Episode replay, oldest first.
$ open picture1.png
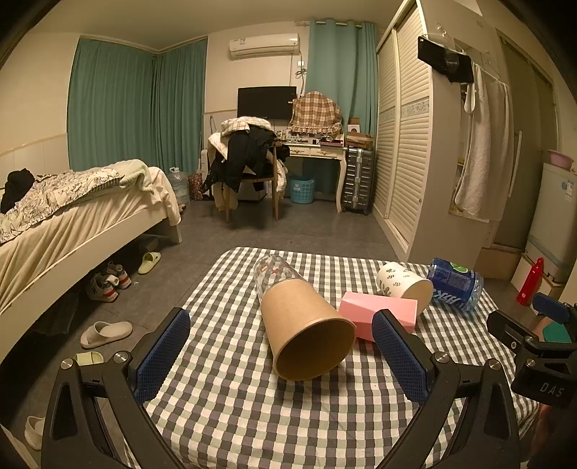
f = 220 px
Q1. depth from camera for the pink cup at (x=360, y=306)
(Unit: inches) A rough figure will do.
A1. 10

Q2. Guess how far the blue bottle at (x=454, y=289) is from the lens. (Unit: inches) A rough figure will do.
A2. 11

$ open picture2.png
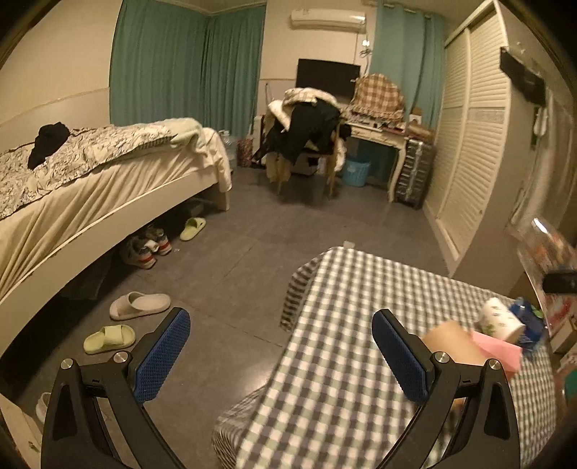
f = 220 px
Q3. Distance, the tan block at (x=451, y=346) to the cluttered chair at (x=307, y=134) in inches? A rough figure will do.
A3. 57

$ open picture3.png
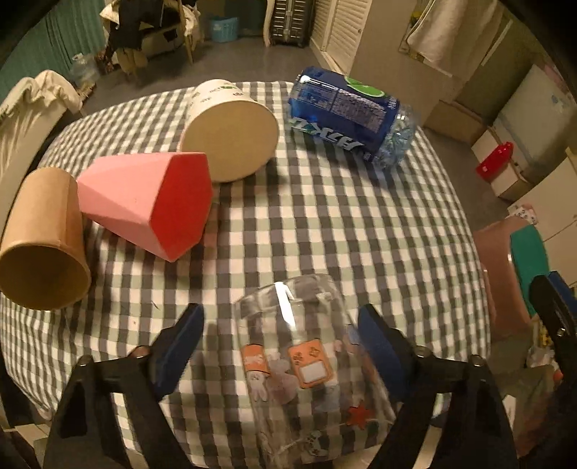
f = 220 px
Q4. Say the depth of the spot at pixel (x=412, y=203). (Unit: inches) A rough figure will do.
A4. 7

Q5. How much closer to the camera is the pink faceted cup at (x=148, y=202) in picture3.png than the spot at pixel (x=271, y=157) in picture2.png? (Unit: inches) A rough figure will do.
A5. 69

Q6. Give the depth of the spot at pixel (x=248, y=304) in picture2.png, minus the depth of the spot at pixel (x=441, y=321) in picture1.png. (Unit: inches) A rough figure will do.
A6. 26

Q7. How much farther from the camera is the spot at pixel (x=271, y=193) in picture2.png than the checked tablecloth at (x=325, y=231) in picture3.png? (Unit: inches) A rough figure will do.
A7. 71

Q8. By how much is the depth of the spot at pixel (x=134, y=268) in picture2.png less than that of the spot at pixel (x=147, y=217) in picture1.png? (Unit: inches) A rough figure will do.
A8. 8

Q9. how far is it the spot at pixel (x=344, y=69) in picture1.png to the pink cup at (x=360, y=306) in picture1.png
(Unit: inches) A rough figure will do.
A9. 112

